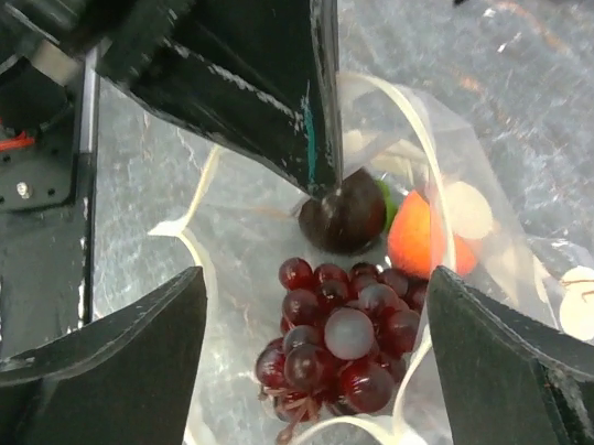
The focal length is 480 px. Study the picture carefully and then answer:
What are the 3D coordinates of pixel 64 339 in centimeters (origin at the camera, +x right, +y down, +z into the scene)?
(-4.4, 2.2, 9.3)

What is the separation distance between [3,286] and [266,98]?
0.31 m

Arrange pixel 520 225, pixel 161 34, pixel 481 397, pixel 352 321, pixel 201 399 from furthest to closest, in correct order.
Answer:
pixel 520 225, pixel 201 399, pixel 352 321, pixel 161 34, pixel 481 397

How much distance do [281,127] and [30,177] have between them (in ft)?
1.05

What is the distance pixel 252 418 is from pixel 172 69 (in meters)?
0.24

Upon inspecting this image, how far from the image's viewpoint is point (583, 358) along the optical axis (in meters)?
0.07

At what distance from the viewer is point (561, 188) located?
36.8 centimetres

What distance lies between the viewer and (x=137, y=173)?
40.2 cm

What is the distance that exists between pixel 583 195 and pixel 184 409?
35.8 centimetres

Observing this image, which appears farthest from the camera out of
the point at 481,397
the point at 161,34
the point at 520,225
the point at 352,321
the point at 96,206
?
the point at 96,206

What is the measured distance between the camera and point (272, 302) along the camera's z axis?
0.35m

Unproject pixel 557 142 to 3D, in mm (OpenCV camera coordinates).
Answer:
(219, -67, 387)

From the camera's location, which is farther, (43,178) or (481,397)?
(43,178)

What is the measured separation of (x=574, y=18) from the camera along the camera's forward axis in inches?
17.58

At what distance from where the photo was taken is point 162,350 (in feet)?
0.35

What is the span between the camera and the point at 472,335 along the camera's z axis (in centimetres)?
10.3

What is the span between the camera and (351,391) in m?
0.19

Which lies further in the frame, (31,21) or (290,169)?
(290,169)

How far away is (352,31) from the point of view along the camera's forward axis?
1.503 ft

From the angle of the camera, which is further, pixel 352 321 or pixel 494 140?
pixel 494 140

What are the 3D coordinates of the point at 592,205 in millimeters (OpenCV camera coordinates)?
(232, -13, 360)

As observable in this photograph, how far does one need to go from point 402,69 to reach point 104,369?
0.41 meters
